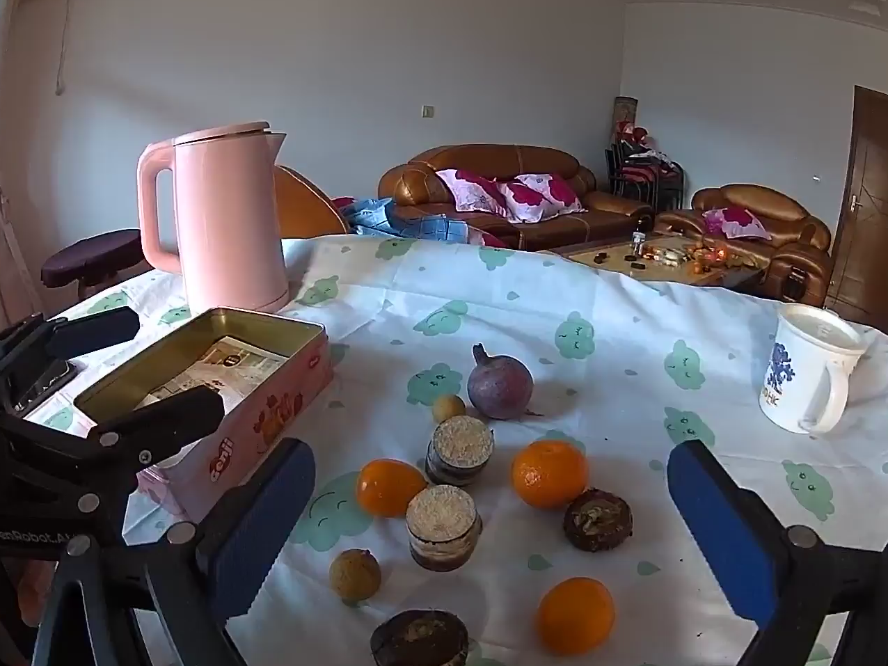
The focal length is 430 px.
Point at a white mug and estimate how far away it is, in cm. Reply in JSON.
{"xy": [815, 353], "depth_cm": 28.0}
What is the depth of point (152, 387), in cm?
29.8
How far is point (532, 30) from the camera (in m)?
3.163
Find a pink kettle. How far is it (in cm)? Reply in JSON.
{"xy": [227, 259], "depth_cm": 41.6}
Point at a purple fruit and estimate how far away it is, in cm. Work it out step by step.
Pixel: (498, 385)
Endpoints: (469, 374), (530, 398)
Apparent span = sqrt((530 - 469)^2 + (398 - 374)^2) = 66 px
Physical span: about 4.9 cm
Depth = focal length * physical span / apparent span = 430 * 4.9 / 66 = 31.9 cm
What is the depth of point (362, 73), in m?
2.408
